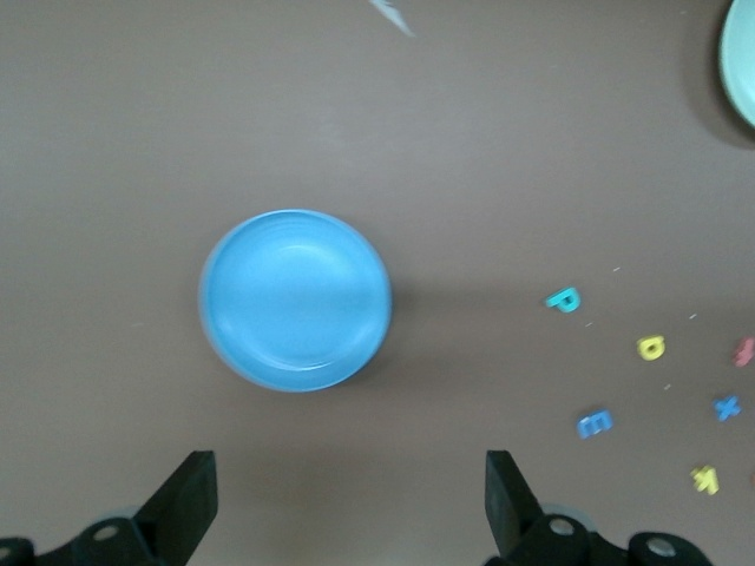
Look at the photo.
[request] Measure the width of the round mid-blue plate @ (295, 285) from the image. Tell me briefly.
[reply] Around 201 millimeters across.
